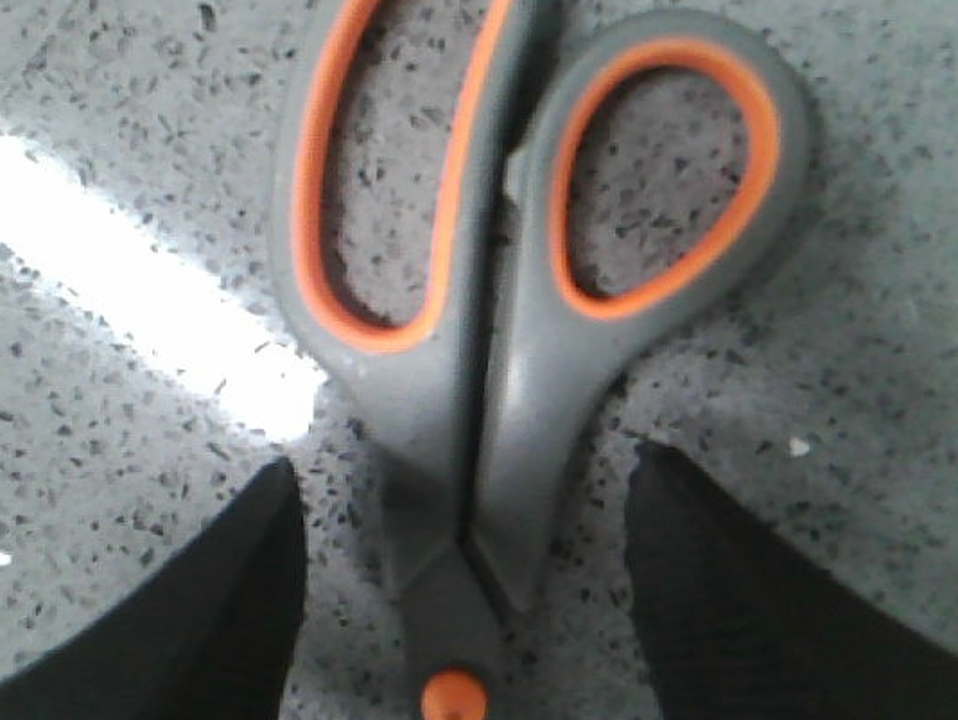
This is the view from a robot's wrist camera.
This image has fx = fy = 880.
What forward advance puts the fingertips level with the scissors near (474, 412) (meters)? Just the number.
0.019
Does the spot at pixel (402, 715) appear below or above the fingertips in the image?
below
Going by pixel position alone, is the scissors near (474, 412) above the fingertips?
yes
